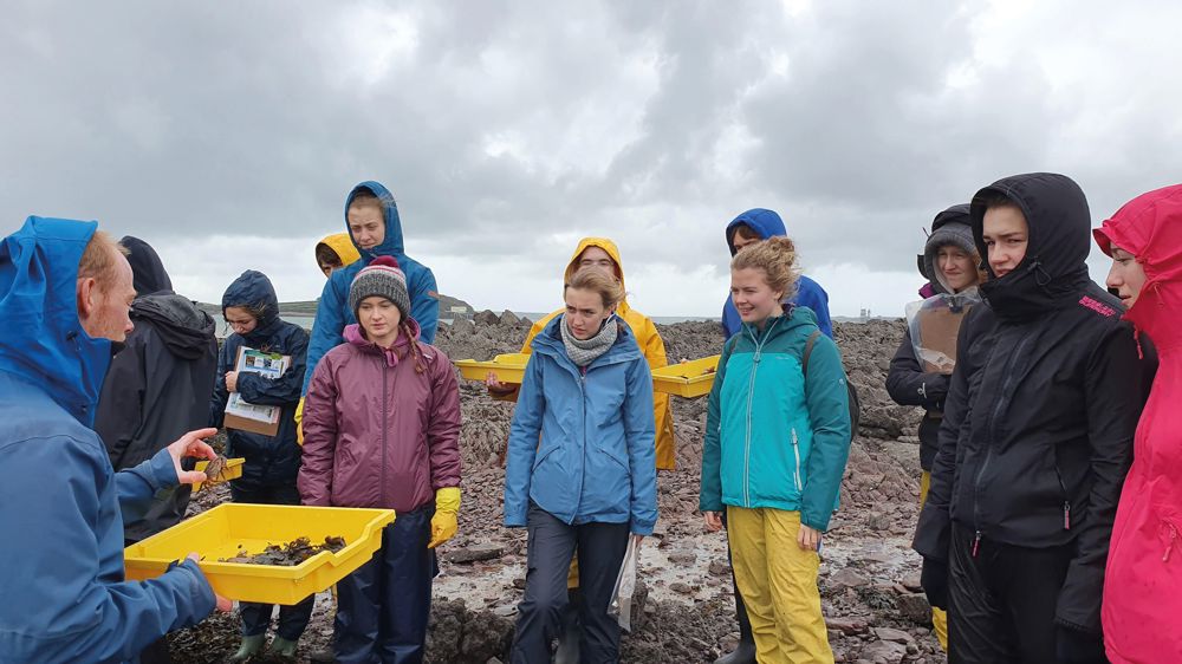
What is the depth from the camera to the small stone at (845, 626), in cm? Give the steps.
Edge pixels: (826, 626), (869, 626)
Real span across the line of sight ≈ 26.0 cm
Span in pixels = 869 − 826 = 43 px
Focal length ≈ 730 px
Distance from the camera = focal length × real span ÷ span in pixels = 730 × 26.0 ÷ 43 = 441.4 cm
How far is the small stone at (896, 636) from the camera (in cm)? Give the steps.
Edge pixels: (873, 631), (915, 639)
Real span across the line of sight ≈ 25.3 cm
Span in pixels = √((915 − 873)² + (639 − 631)²) = 43 px
Distance from the camera = focal length × real span ÷ span in pixels = 730 × 25.3 ÷ 43 = 429.5 cm
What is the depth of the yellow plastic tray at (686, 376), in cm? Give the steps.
Edge pixels: (652, 377), (718, 365)
Real span across the line of sight ≈ 36.8 cm
Span in pixels = √((718 − 652)² + (377 − 365)²) = 67 px
Distance from the camera = focal length × real span ÷ span in pixels = 730 × 36.8 ÷ 67 = 401.0 cm
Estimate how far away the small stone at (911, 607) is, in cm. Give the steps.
Edge pixels: (897, 608), (931, 608)
Real span across the line of sight ≈ 21.8 cm
Span in pixels = 931 − 897 = 34 px
Distance from the camera = focal length × real span ÷ span in pixels = 730 × 21.8 ÷ 34 = 468.1 cm
